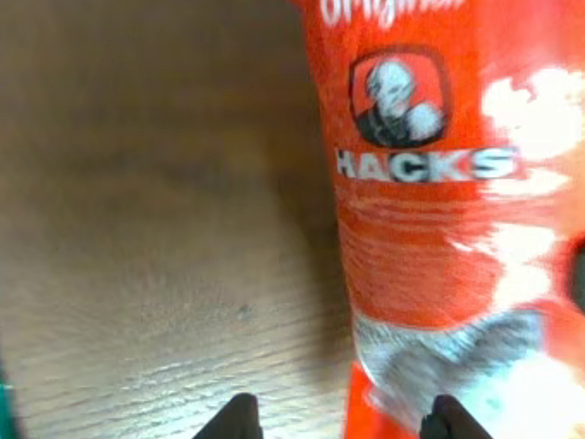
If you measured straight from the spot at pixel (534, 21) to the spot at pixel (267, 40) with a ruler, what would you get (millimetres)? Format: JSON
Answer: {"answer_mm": 102}
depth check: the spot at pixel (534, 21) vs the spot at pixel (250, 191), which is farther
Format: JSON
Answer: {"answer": "spot at pixel (250, 191)"}
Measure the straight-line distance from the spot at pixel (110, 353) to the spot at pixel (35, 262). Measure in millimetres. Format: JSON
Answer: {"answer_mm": 33}
